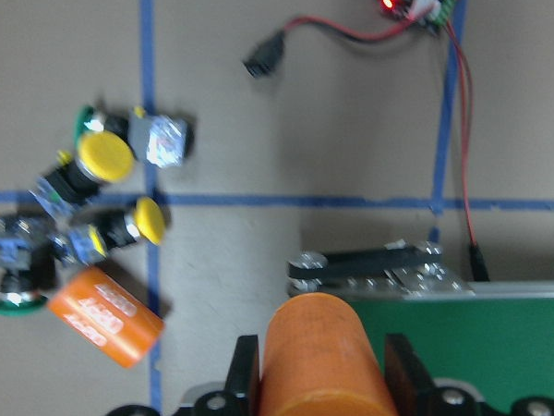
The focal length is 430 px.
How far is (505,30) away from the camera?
334 millimetres

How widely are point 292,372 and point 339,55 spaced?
0.27m

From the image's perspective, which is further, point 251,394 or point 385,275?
point 385,275

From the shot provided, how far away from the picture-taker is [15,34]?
31.9 centimetres

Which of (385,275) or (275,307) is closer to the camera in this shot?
(385,275)

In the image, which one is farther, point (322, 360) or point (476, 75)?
point (476, 75)

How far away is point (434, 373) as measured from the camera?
1.042 feet

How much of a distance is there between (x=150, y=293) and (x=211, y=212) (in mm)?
90

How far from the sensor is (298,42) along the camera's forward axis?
1.078 feet

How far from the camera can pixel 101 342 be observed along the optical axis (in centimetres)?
32.8

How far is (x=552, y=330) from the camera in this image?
0.32 m

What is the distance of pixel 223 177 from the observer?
0.35 metres

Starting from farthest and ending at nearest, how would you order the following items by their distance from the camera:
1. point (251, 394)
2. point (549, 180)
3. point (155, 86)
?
point (549, 180) → point (155, 86) → point (251, 394)

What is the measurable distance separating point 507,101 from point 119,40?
0.31m

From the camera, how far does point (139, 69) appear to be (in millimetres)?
329

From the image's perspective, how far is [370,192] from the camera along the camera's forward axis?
358 millimetres

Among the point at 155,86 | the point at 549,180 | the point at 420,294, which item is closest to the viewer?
the point at 420,294

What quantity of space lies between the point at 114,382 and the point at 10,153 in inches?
8.40

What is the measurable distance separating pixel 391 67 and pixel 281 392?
0.925 ft

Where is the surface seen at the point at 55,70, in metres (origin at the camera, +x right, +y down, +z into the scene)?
(-0.167, -0.104, 0.326)

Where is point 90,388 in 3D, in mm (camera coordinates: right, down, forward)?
(-167, 162, 388)

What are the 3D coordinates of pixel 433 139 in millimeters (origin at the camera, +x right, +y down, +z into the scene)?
(129, -57, 350)

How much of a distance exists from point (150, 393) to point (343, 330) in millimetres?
299
